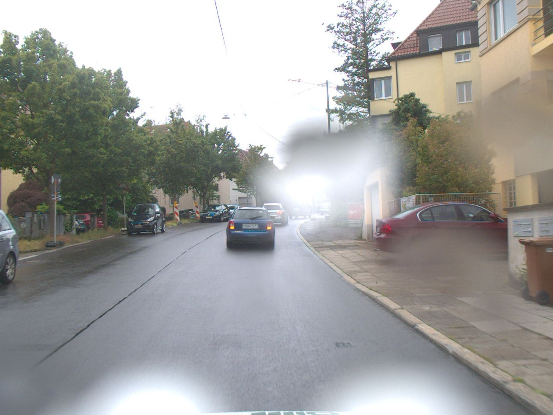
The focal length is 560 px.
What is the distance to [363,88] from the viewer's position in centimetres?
5888

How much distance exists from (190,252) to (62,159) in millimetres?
10567

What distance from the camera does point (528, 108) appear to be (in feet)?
55.7

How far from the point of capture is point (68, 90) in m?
21.5

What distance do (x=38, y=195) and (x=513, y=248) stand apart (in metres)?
35.3

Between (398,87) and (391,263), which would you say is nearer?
(391,263)

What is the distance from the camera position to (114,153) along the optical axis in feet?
91.2

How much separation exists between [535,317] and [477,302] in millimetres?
1317

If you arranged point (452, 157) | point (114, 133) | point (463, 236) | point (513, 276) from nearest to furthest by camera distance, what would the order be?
point (513, 276), point (463, 236), point (452, 157), point (114, 133)

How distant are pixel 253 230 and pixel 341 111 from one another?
44.5 meters

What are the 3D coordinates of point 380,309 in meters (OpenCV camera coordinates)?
(1.55, 1.46, 8.41)

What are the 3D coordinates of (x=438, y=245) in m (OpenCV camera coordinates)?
(3.89, 0.86, 13.51)

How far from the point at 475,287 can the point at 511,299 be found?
1.34 m

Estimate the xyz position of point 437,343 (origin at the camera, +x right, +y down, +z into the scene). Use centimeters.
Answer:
(183, 147, 637)

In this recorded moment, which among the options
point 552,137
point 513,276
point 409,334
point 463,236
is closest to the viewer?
point 409,334

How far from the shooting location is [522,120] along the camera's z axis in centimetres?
1631

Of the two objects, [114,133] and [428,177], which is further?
[114,133]

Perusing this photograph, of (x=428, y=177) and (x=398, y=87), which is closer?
(x=428, y=177)

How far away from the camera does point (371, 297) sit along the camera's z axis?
30.7 feet

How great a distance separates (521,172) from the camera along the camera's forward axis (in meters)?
16.4

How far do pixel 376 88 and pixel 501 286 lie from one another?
129ft

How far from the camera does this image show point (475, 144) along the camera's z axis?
1665 cm

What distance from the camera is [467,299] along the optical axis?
847 centimetres
